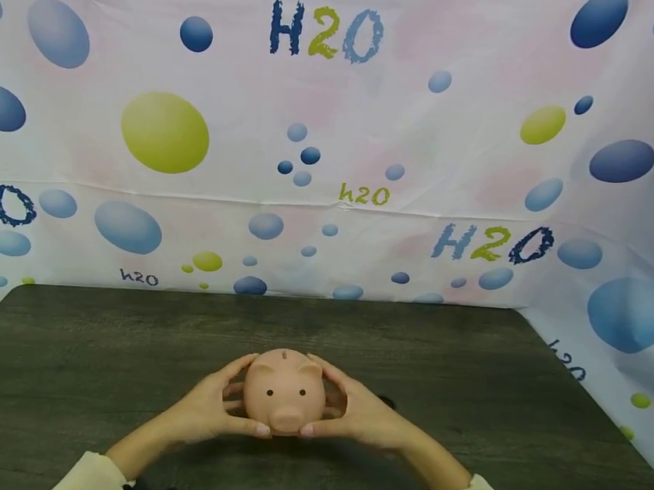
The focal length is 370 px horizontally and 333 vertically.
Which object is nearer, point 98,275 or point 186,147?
point 186,147

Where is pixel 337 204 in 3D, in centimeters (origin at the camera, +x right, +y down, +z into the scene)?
(1.5, -7.3, 60.8)

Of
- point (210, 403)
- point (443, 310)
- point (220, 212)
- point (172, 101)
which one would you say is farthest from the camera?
point (443, 310)

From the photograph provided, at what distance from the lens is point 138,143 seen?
48.6cm

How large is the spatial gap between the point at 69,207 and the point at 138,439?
44.1cm

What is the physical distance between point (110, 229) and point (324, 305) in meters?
0.430

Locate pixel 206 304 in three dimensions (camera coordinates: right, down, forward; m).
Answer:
(-0.229, 0.127, 0.677)

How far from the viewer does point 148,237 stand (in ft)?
1.999

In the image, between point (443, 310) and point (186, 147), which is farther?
point (443, 310)

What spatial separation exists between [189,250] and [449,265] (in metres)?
0.472

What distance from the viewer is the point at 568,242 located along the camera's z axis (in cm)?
70.0

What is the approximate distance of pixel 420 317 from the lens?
756 millimetres

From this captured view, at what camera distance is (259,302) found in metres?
0.708

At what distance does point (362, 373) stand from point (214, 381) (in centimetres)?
26.1

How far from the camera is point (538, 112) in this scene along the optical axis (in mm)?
547

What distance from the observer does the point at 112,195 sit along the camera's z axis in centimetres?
54.8

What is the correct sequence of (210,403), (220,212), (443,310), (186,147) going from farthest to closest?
(443,310) > (220,212) > (186,147) > (210,403)

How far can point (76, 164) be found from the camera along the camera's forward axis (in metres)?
0.507

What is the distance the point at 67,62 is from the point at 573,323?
903 mm

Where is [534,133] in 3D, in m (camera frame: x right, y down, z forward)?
(0.281, -0.171, 0.568)

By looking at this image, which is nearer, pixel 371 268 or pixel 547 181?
pixel 547 181

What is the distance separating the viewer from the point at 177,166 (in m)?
0.516

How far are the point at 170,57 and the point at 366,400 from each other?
1.675ft
